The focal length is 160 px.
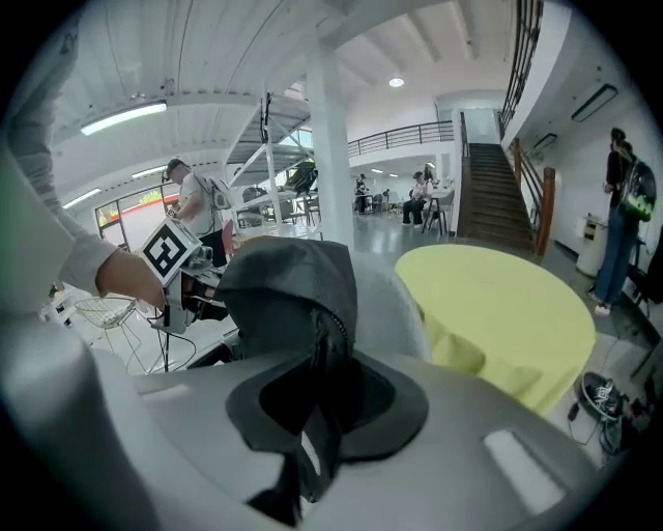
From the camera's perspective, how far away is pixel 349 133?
20.555 ft

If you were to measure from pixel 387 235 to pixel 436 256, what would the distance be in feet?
7.404

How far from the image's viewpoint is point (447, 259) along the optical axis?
0.453 metres

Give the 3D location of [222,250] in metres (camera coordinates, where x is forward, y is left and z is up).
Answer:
(1.446, 1.147, 0.153)

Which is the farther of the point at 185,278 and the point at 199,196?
the point at 199,196

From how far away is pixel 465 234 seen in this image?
2212 mm

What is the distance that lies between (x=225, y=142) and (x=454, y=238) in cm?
543.4

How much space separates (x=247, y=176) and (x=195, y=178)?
2.984 feet

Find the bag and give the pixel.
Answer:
(290, 290)

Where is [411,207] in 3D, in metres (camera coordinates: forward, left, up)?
(3.069, -1.732, 1.236)

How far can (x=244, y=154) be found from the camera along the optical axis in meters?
1.903

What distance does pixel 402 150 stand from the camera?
5344mm

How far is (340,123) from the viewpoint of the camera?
1.133 m

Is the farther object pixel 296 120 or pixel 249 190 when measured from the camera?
pixel 249 190

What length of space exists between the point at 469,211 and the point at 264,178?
346.8 cm

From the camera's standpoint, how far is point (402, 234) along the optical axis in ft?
8.450

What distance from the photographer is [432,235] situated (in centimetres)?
238.8
